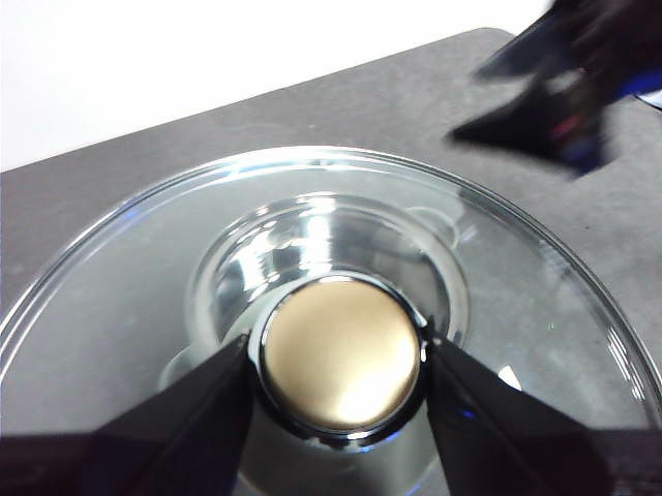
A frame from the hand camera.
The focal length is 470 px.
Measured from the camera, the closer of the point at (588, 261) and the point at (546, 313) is the point at (546, 313).
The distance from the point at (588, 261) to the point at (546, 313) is 13.7 centimeters.
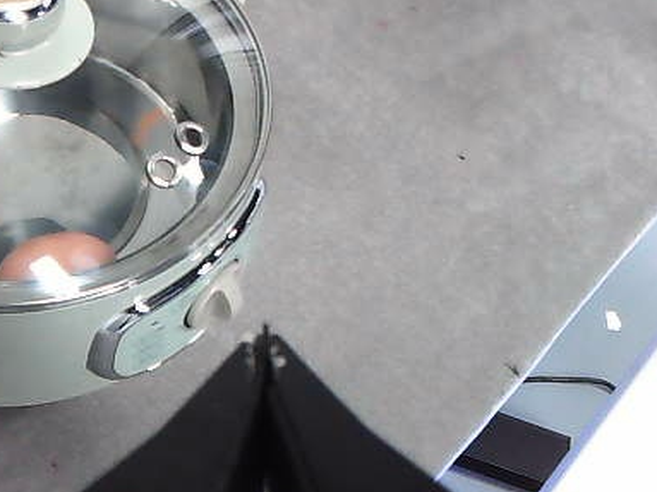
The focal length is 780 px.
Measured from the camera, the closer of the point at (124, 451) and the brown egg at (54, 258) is the brown egg at (54, 258).
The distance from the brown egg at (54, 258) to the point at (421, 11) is 41.1 centimeters.
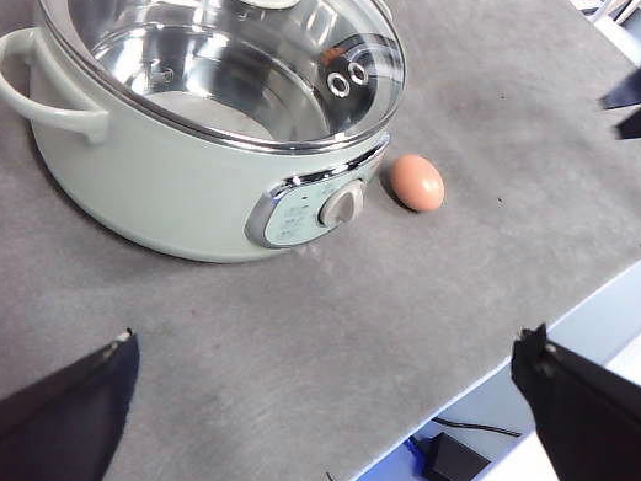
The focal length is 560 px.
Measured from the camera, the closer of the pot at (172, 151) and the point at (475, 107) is the pot at (172, 151).
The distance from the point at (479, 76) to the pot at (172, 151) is 52.1 centimeters.
